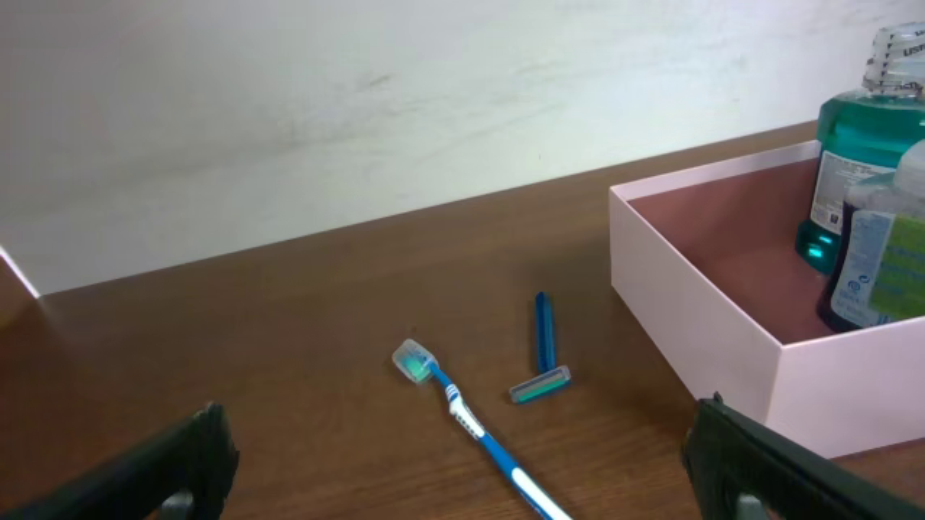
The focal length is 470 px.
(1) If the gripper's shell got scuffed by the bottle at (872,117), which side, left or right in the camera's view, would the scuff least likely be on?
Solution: left
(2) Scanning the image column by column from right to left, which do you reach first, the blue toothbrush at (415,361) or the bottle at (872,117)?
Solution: the bottle
